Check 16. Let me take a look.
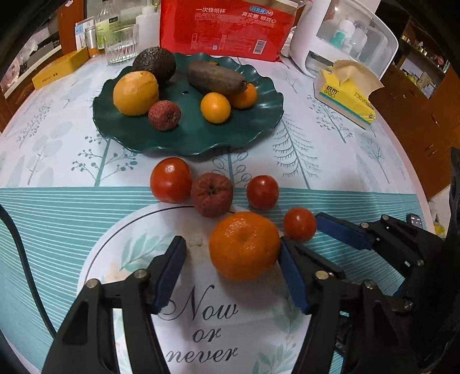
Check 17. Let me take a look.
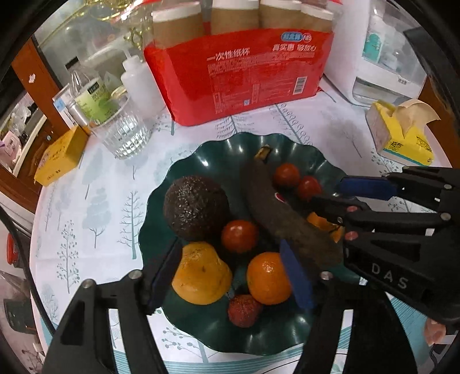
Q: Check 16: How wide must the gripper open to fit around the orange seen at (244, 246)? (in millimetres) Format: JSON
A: {"estimate_mm": 45}
